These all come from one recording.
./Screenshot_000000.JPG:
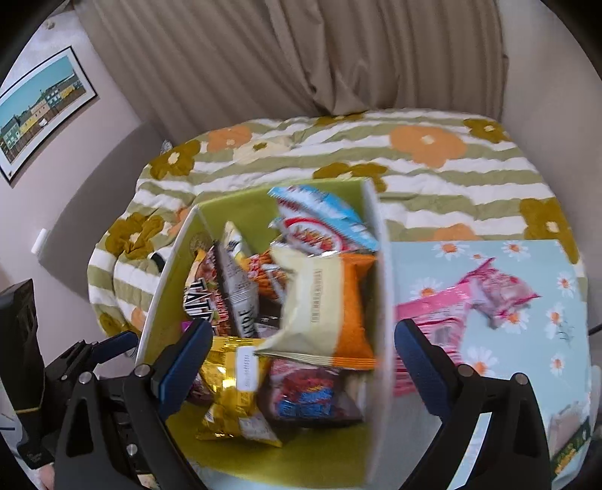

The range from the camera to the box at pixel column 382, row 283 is 185 mm.
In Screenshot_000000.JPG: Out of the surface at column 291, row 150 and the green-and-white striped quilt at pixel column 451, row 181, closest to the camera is the green-and-white striped quilt at pixel column 451, row 181.
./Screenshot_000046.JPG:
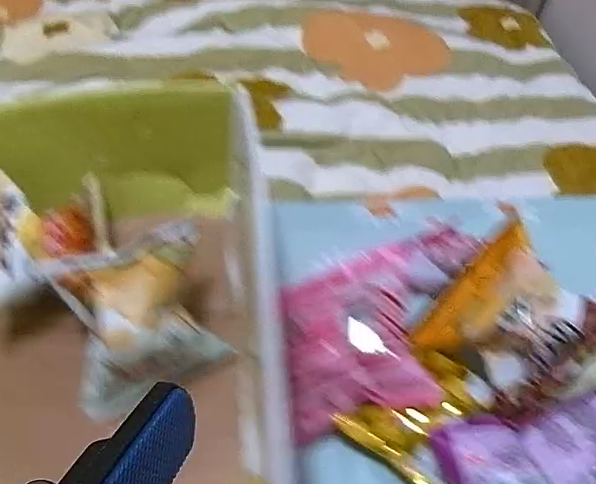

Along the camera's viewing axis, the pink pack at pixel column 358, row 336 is 311 mm out.
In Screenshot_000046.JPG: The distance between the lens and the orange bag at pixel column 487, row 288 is 328 mm.
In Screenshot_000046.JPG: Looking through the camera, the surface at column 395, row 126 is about 832 mm away.
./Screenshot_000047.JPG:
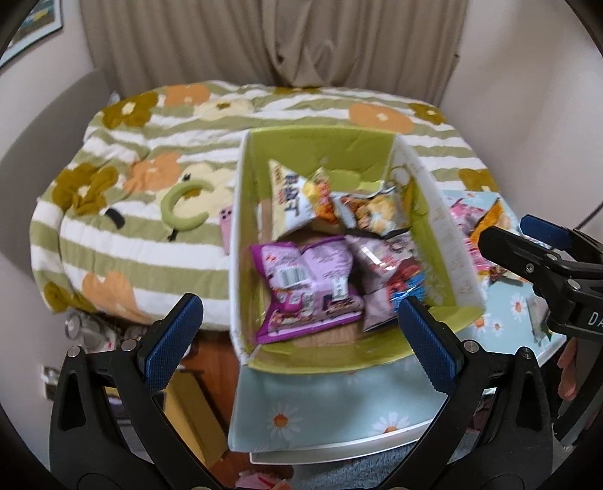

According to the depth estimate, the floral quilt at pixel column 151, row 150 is 773 mm from the camera.
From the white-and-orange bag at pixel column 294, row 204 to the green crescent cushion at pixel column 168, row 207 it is 518 mm.
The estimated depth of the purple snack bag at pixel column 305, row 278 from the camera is 239 mm.
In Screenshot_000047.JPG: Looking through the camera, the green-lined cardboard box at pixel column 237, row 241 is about 220 mm away.
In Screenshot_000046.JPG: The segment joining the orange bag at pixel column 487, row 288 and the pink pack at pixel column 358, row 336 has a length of 99 mm.
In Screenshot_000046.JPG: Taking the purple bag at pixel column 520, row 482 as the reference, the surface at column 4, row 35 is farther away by 680 mm.
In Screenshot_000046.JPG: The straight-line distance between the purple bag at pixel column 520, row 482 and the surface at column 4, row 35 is 1218 mm.
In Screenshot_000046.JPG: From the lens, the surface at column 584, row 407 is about 277 mm away.
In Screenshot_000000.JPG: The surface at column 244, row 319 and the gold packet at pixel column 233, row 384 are 68 mm apart.
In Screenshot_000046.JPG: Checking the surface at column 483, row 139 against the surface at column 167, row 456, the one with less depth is the surface at column 167, row 456.
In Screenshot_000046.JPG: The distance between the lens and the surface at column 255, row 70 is 906 mm.
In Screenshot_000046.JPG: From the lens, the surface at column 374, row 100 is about 885 mm away.
